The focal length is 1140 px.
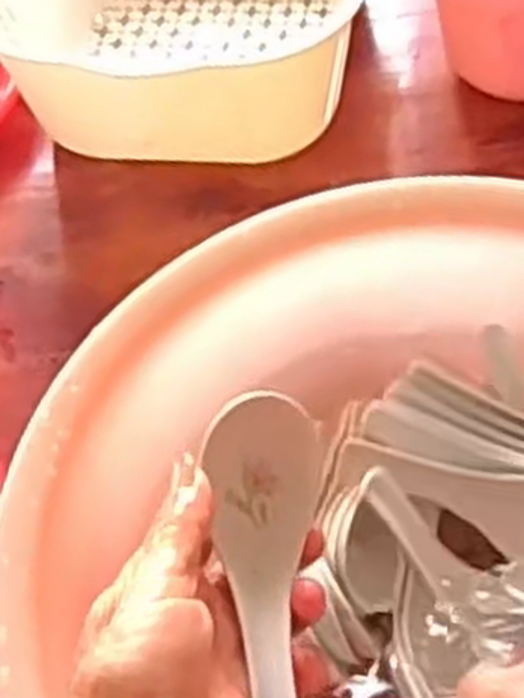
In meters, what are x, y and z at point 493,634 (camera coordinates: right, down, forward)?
(0.092, 0.113, 0.454)

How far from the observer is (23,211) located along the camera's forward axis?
0.655 m

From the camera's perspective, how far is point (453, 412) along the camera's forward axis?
1.610ft

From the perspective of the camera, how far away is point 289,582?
41.3 cm

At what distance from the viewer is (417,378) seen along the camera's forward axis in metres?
0.500

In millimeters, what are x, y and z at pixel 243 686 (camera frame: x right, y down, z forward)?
(-6, 114, 391)

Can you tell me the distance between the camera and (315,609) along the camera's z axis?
40.9 centimetres

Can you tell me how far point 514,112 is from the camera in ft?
2.129

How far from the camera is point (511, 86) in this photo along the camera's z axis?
62.6cm

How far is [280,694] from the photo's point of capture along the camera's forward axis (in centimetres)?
39.1

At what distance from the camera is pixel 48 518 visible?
431mm

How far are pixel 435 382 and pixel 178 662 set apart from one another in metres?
0.198

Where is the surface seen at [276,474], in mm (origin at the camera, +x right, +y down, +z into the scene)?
(6, 47, 429)
